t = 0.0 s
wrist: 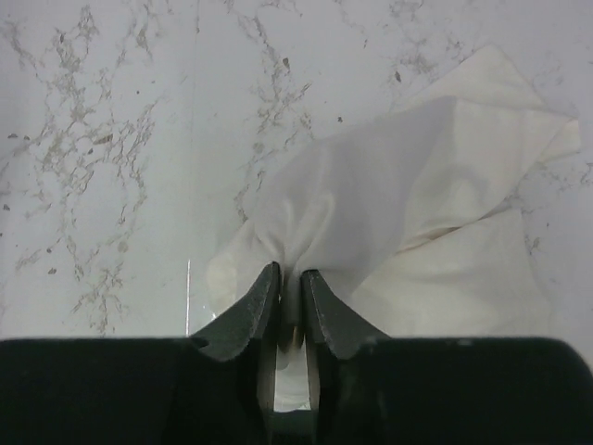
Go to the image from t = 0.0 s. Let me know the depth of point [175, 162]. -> Approximately 42.1 centimeters
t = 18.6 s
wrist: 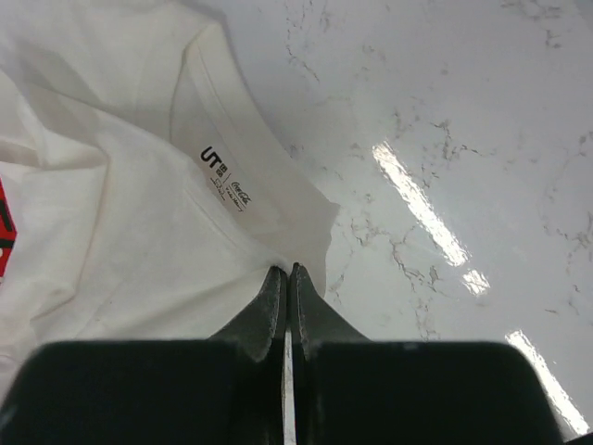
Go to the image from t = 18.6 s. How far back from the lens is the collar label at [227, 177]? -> Approximately 22.6 centimeters
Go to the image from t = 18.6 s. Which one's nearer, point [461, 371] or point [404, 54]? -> Point [461, 371]
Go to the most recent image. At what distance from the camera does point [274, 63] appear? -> Approximately 22.2 centimeters
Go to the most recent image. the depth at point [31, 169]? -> Approximately 23.8 centimeters
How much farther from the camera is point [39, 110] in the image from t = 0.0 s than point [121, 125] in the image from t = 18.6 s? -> 22.6 centimeters
